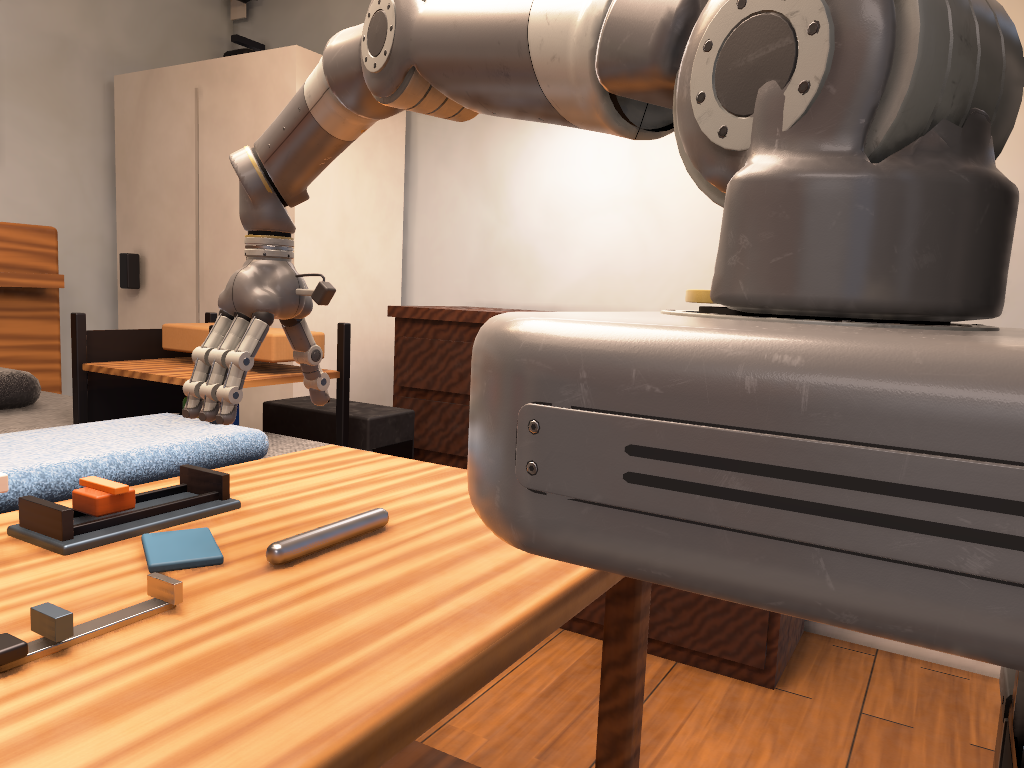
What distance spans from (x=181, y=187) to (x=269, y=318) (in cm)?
253.3

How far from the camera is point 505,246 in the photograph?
10.363 feet

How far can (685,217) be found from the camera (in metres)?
2.77

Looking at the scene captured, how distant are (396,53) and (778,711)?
2076 mm

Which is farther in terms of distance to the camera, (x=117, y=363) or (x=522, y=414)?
(x=117, y=363)

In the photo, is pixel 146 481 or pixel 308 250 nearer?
pixel 146 481

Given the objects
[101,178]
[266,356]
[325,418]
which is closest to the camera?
[266,356]

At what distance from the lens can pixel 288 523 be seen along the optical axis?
1.06 meters

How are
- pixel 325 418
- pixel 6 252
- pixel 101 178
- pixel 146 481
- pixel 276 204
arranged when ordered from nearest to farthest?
pixel 276 204 < pixel 146 481 < pixel 325 418 < pixel 6 252 < pixel 101 178

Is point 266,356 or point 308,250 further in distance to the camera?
point 308,250

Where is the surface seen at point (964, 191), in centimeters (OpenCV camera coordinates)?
(17.1, -7.3, 29.1)

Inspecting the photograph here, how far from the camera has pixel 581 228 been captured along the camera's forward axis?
298.0 centimetres

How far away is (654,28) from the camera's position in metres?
0.37

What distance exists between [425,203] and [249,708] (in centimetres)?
293.7

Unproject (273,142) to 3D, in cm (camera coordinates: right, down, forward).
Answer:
(-26.3, -26.6, 84.8)

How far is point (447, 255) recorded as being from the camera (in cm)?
330.8

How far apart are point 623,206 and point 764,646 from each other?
1603 mm

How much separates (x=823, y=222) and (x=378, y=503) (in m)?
0.98

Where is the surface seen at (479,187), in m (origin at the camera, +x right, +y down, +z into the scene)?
(-0.135, -0.817, 3.199)

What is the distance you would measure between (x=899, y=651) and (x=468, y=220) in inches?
88.45

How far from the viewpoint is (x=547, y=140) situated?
302.3cm

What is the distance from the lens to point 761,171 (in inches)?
12.07

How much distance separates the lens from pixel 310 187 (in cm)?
286.8
